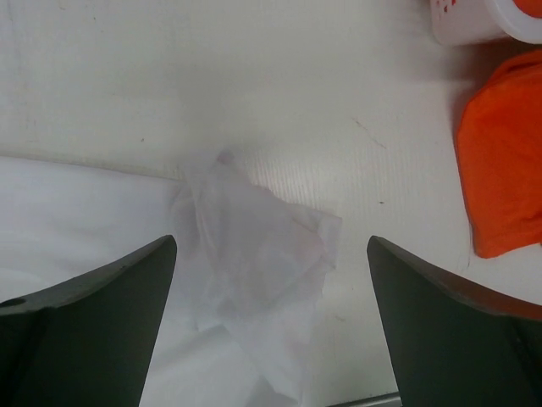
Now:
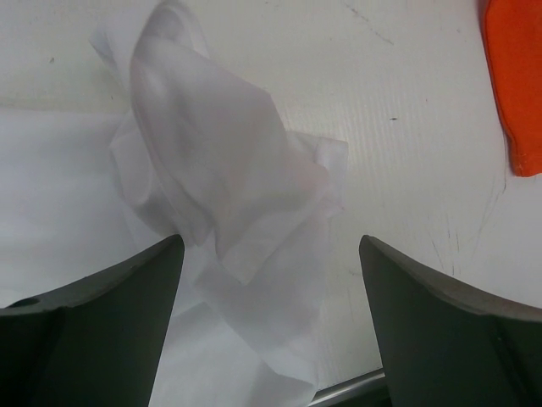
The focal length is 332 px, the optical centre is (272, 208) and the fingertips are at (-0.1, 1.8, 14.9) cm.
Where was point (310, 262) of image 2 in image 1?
[305, 307]
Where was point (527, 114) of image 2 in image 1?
[488, 210]
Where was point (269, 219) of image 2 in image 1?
[277, 271]
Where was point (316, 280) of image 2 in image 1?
[308, 321]
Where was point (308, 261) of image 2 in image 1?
[304, 306]
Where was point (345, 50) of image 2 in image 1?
[348, 149]
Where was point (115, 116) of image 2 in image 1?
[178, 183]
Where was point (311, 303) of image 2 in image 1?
[302, 338]
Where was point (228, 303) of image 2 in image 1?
[240, 327]
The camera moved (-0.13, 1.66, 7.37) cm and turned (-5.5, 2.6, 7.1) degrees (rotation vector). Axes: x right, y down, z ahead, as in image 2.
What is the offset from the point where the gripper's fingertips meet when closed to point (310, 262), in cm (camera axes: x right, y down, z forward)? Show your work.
Same point in image 1: (305, 307)
Lens distortion: small
Without the rotation = (305, 307) rotated by (5.5, -2.6, -7.1) degrees = (299, 269)
Parallax in x = 299 − 310 = -11 px
Pixels from centre = 299 − 272 = 27 px
Depth = (focal length × move right − pixels from centre × move ahead) / parallax = (332 × (-0.13) − 27 × 7.37) / (-11) = (-43.16 − 198.99) / (-11) = -242.15 / (-11) = 22.0 cm
Right of the camera = (x − centre x) × depth / focal length = (310 − 272) × 22.0 / 332 = 2.5 cm
Down from the camera = (y − centre y) × depth / focal length = (262 − 208) × 22.0 / 332 = 3.6 cm
Offset = (right, down, depth) − fingertips = (2.5, 3.6, 22.0) − (-0.1, 1.8, 14.9) = (2.6, 1.8, 7.1) cm
Would closing now pinch that exact spot? no
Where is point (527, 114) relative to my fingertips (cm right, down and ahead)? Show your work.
Same point in image 1: (488, 210)
Lens distortion: small
Without the rotation = (488, 210) rotated by (5.5, -2.6, -7.1) degrees = (465, 153)
Parallax in x = 465 − 527 = -62 px
Pixels from centre = 465 − 272 = 193 px
Depth = (focal length × move right − pixels from centre × move ahead) / parallax = (332 × (-0.13) − 193 × 7.37) / (-62) = (-43.16 − 1422.41) / (-62) = -1465.57 / (-62) = 23.6 cm
Right of the camera ≈ 18.4 cm
Down from the camera ≈ -6.7 cm
Offset = (right, down, depth) − fingertips = (18.4, -6.7, 23.6) − (-0.1, 1.8, 14.9) = (18.5, -8.5, 8.7) cm
Would closing now pinch that exact spot? no
